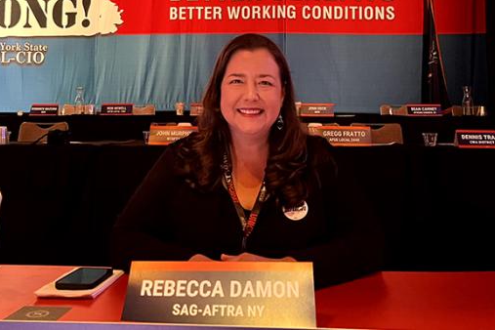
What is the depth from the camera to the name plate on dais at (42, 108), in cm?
518.0
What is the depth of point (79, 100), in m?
6.35
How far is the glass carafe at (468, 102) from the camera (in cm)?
536.7
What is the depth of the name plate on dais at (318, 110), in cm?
506.6
